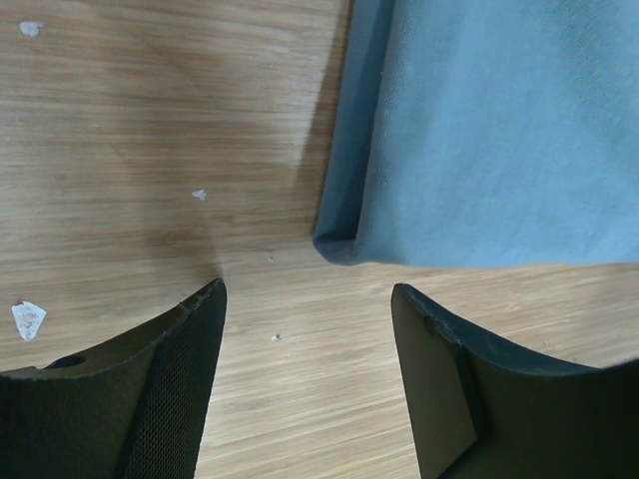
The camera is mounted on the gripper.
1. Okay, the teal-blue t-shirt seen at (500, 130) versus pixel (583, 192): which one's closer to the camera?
teal-blue t-shirt seen at (500, 130)
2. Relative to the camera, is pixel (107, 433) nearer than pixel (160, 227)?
yes
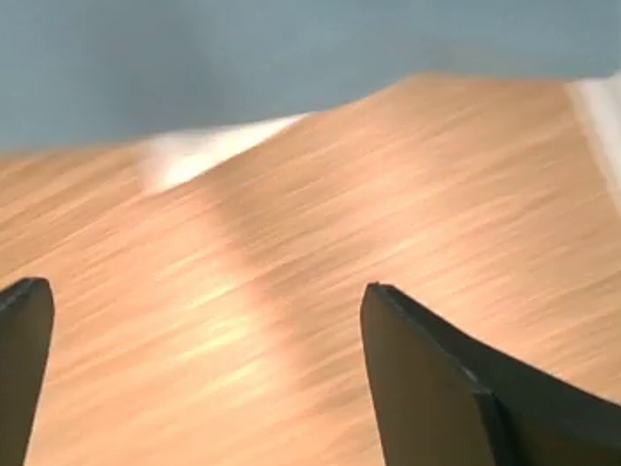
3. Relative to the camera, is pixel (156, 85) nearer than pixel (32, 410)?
no
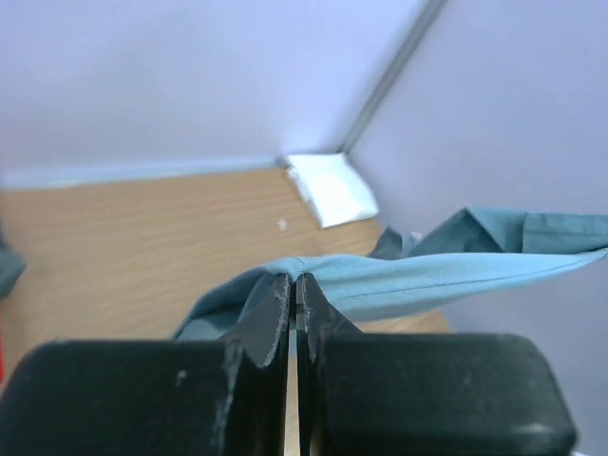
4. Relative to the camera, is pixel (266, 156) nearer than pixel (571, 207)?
no
